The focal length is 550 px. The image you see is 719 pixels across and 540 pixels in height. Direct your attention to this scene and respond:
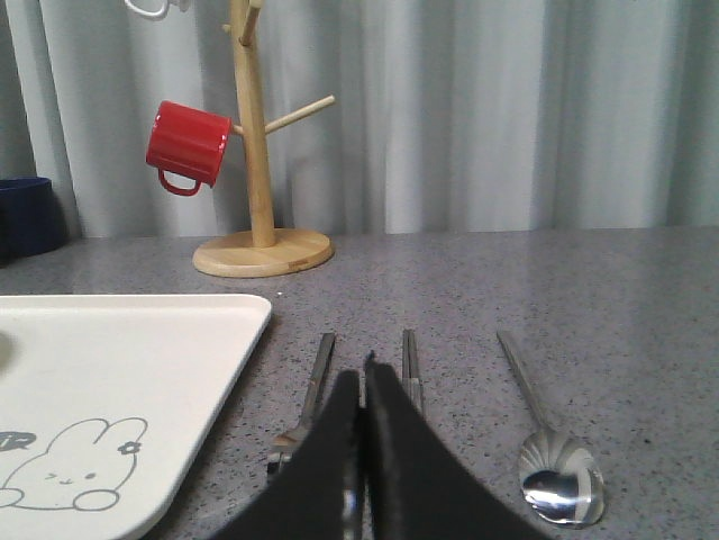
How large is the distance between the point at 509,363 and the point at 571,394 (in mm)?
45

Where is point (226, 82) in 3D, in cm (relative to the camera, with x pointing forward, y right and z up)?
(64.2, -15.0, 20.1)

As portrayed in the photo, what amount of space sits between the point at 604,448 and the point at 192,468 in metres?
0.21

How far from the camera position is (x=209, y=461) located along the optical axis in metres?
0.28

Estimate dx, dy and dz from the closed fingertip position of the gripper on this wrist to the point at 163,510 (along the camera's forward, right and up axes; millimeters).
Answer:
(117, -83, -74)

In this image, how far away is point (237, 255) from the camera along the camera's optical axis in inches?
22.41

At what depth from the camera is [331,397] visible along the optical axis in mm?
99

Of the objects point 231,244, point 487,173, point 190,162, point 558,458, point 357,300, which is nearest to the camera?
point 558,458

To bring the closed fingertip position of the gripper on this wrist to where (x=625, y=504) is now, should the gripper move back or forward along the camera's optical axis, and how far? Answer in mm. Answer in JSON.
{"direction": "forward", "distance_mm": 128}

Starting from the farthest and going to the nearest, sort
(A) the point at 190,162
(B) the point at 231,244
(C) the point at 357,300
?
(B) the point at 231,244 > (A) the point at 190,162 > (C) the point at 357,300

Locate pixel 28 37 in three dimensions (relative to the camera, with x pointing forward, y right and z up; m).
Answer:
(0.639, -0.375, 0.251)

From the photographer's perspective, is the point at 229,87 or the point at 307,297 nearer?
the point at 307,297

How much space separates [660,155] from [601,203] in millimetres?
79

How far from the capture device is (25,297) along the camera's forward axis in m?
0.47

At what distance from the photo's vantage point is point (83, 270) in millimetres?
577

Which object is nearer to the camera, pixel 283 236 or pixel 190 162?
pixel 190 162

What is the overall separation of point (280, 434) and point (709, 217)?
1.979 feet

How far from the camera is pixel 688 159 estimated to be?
2.132 feet

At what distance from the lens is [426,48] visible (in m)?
0.62

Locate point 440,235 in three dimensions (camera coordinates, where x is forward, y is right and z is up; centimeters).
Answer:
(66.4, 10.2, 2.6)

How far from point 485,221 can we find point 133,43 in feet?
1.53

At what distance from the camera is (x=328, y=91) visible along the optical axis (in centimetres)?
64.2

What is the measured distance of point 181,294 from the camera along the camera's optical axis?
0.50m

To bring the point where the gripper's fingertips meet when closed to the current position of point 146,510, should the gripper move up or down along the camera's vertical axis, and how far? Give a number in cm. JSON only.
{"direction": "down", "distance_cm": 7.2}

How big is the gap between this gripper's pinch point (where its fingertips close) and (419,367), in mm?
253

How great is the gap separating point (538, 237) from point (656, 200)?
5.90 inches

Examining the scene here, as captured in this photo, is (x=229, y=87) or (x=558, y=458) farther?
(x=229, y=87)
